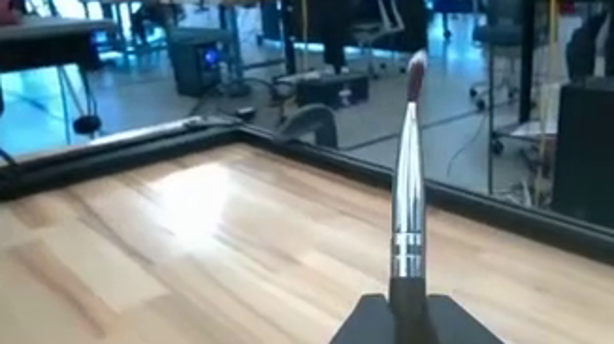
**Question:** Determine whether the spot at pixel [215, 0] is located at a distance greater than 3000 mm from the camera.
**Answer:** yes

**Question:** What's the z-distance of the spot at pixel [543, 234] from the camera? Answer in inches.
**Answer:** I'd estimate 18.7 in.

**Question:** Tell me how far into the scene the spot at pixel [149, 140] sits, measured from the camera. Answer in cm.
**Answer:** I'd estimate 80.3 cm.

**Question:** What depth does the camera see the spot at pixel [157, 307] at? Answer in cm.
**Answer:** Roughly 42.4 cm.

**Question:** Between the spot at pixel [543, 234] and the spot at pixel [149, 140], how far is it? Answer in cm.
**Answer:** They're about 51.6 cm apart.

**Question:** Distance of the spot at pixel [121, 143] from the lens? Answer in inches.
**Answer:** The depth is 31.1 in.

